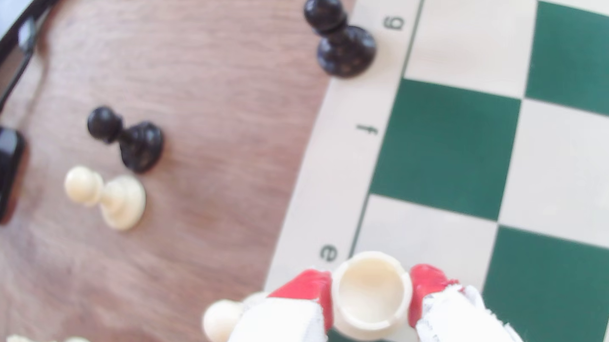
1. how far away is point (72,15) from the camera in this shot
(Unit: mm) Number only.
225
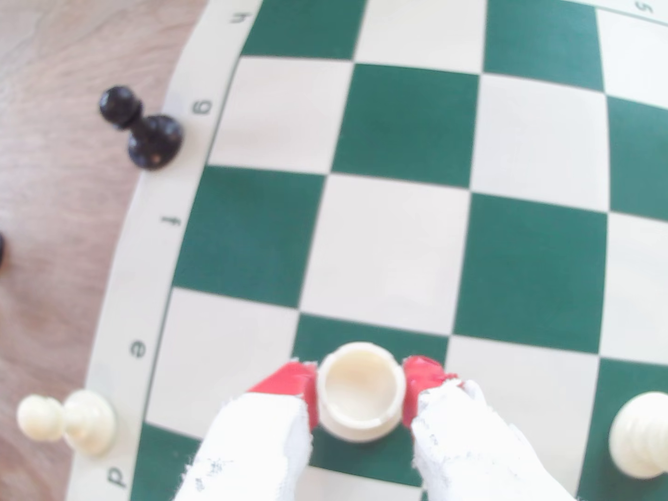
2. how far away is point (234,364) from the camera in this shot
(Unit: mm) Number only.
139
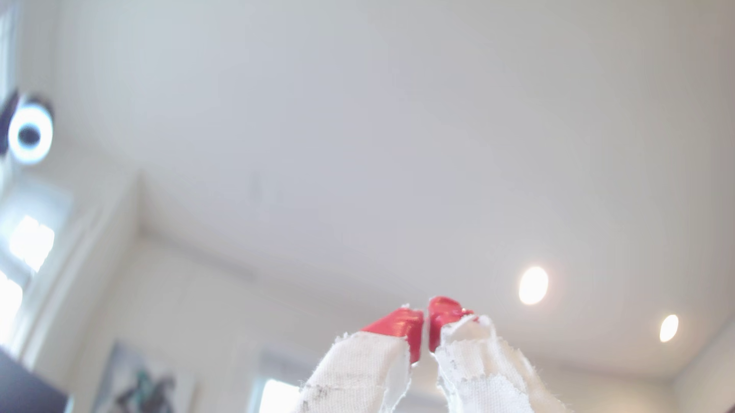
3. how far away is point (712,79) from the camera in this shot
(Unit: mm) Number only.
1112
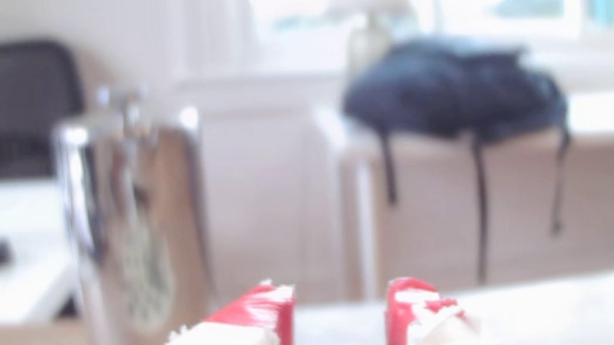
4. how far away is point (315,219) from the camera in this shot
(Unit: mm) Number only.
1859
